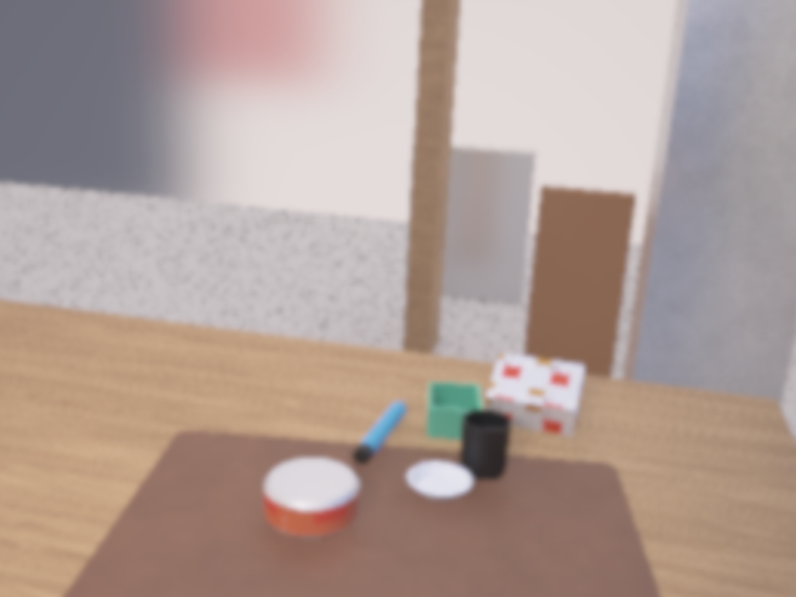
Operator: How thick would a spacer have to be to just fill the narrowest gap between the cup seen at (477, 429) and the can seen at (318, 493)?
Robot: 12.3 centimetres
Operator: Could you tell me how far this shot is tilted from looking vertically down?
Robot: 72 degrees
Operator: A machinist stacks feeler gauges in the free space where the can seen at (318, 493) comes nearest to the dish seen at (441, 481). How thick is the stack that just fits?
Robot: 5.6 centimetres
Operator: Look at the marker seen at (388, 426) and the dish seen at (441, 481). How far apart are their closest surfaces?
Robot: 4.7 centimetres
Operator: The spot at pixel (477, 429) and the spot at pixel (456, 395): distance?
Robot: 15.6 centimetres
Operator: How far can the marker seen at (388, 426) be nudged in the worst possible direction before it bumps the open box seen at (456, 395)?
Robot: 2.3 centimetres
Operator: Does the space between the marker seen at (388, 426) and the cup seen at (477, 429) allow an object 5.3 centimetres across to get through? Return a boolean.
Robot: True
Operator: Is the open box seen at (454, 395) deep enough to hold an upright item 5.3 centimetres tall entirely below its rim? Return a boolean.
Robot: False
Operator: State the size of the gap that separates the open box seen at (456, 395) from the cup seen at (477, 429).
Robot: 3.6 centimetres
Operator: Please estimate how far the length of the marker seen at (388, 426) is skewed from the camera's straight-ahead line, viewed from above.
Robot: 18 degrees
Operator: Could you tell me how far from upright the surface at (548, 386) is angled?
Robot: 73 degrees
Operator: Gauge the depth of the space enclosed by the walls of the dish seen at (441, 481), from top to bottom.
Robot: 0.9 centimetres
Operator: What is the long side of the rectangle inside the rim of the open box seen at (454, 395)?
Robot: 6.5 centimetres
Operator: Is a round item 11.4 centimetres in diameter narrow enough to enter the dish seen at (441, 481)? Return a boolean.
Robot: False
